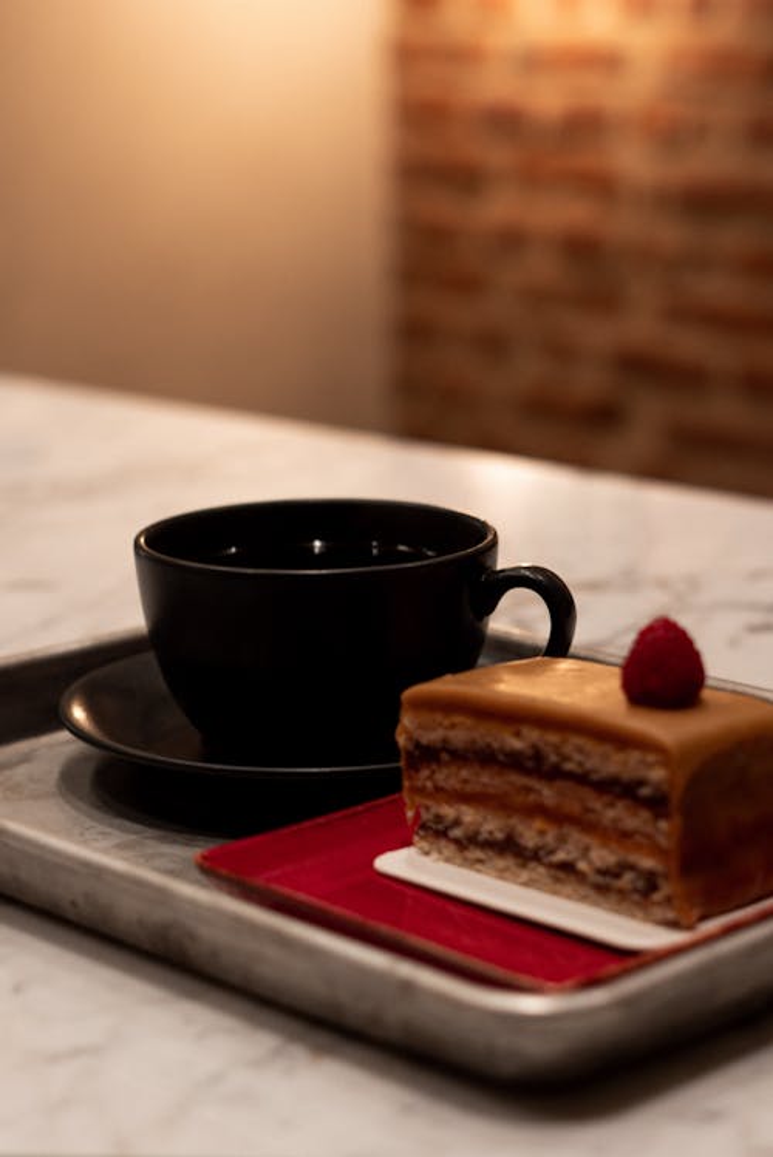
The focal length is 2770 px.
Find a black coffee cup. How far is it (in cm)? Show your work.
Location: (320, 620)
Endpoints: (150, 641), (568, 589)
Size in pixels = √((568 − 150)² + (641 − 589)²) = 421 px
Real size ≈ 11.8 cm
Distance = focal length × real size ÷ size in pixels = 2770 × 11.8 ÷ 421 = 77.6 cm
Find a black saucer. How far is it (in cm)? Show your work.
Location: (170, 739)
Endpoints: (62, 695), (396, 788)
Size in pixels = √((396 − 62)² + (788 − 695)²) = 347 px
Real size ≈ 10.2 cm
Distance = focal length × real size ÷ size in pixels = 2770 × 10.2 ÷ 347 = 81.4 cm
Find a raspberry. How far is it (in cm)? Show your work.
Location: (664, 668)
Endpoints: (662, 618), (664, 706)
Size in pixels = √((664 − 662)² + (706 − 618)²) = 88 px
Real size ≈ 2.2 cm
Distance = focal length × real size ÷ size in pixels = 2770 × 2.2 ÷ 88 = 69.3 cm
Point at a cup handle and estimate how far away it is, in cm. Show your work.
Location: (540, 587)
Endpoints: (484, 572), (574, 624)
Size in pixels = √((574 − 484)² + (624 − 572)²) = 104 px
Real size ≈ 2.9 cm
Distance = focal length × real size ÷ size in pixels = 2770 × 2.9 ÷ 104 = 77.2 cm
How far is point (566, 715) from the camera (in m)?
0.694
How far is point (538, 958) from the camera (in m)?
0.663
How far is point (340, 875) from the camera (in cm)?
70.7
